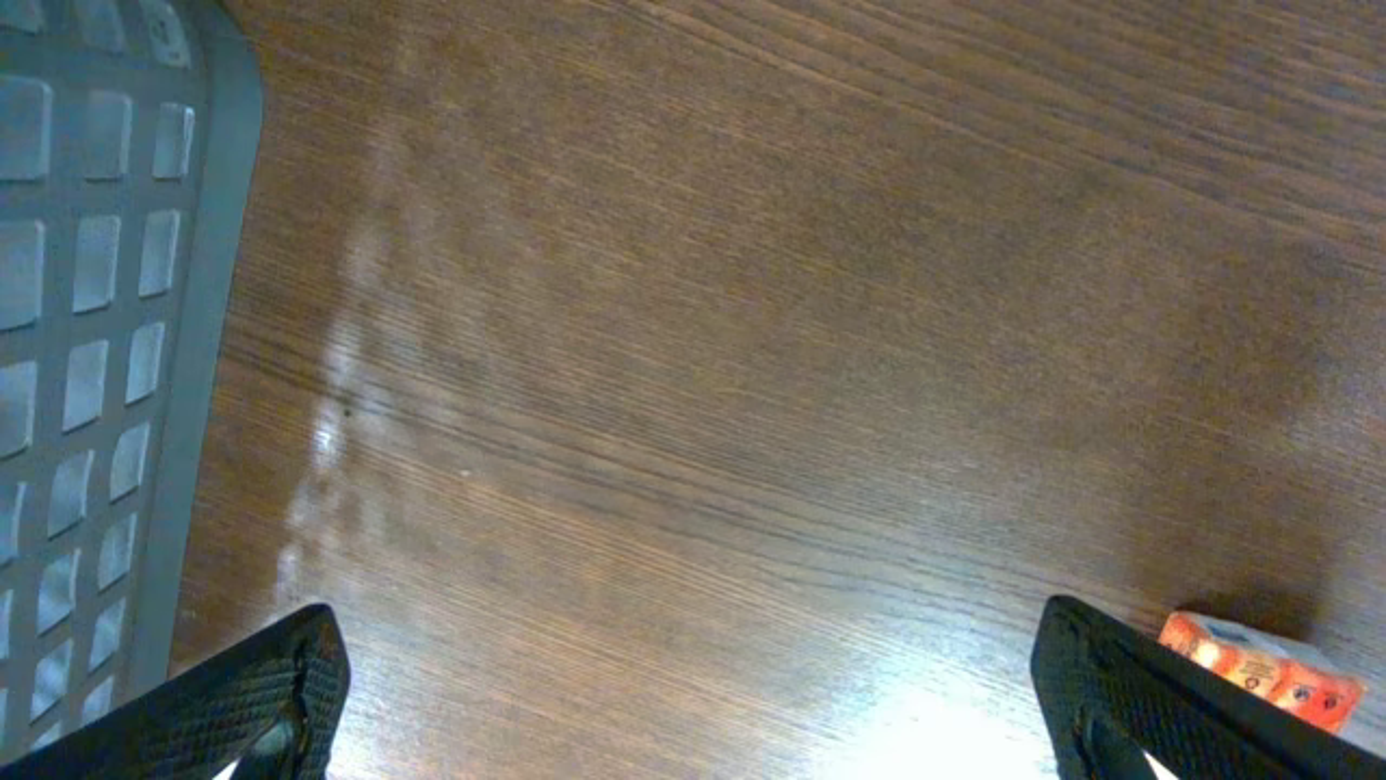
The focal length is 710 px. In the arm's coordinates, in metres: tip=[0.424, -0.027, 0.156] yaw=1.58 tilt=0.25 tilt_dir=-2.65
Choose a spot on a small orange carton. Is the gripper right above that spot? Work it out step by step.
Small orange carton: at (1278, 668)
Going straight down, the gripper lands at: (746, 380)
Offset right in the picture ~ 0.180 m
Offset up in the picture ~ -0.087 m
Picture right, in the arm's axes = (cos(yaw), sin(yaw)) = (cos(1.58), sin(1.58)) = (-0.009, 1.000)
Picture up, in the arm's axes = (-sin(yaw), cos(yaw)) = (-1.000, -0.009)
Move = offset right * picture right + offset up * picture up = 0.180 * (-0.009, 1.000) + (-0.087) * (-1.000, -0.009) = (0.085, 0.181) m
New position = tip + move = (0.424, -0.027) + (0.085, 0.181) = (0.509, 0.154) m
Length of the move = sqrt(0.085**2 + 0.181**2) = 0.200 m
Lined up (within 0.02 m)? 0.200 >= 0.02, so no
